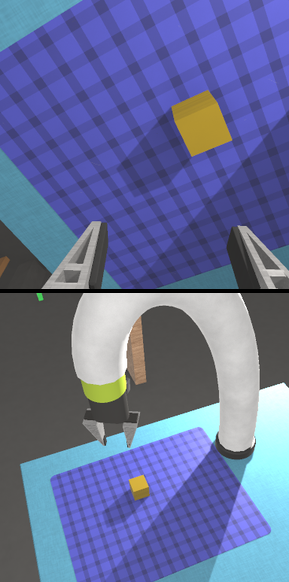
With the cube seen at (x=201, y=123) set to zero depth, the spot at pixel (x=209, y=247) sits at 0.105 m.
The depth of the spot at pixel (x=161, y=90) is 0.209 m.
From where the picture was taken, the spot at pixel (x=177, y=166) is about 0.243 m away.
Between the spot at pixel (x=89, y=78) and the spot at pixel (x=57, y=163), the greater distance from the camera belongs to the spot at pixel (x=57, y=163).
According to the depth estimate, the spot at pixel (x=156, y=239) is 0.287 m from the camera.
